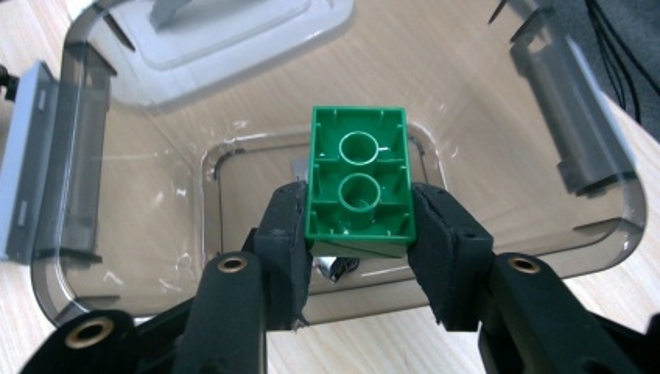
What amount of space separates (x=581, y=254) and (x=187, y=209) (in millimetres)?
241

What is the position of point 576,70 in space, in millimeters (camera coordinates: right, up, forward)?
(125, 58, 170)

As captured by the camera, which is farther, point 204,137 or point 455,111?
point 204,137

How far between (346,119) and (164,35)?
0.27 meters

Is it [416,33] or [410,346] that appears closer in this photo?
[410,346]

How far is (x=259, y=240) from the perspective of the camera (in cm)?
7.2

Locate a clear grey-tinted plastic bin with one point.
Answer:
[95,194]

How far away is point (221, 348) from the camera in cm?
4.9

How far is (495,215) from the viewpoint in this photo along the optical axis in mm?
269

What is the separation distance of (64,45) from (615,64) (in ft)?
5.08

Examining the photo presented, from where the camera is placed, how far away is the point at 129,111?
181 millimetres

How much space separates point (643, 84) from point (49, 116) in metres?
1.59

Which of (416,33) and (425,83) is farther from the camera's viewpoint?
(416,33)

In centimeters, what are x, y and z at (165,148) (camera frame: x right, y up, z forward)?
(-13.3, 3.1, 27.4)

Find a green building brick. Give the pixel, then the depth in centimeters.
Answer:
(358, 178), 9.1 centimeters

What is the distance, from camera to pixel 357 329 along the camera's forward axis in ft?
0.77

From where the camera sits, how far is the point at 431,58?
322 mm

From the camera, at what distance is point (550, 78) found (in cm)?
17.7

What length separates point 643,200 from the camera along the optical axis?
0.452 feet
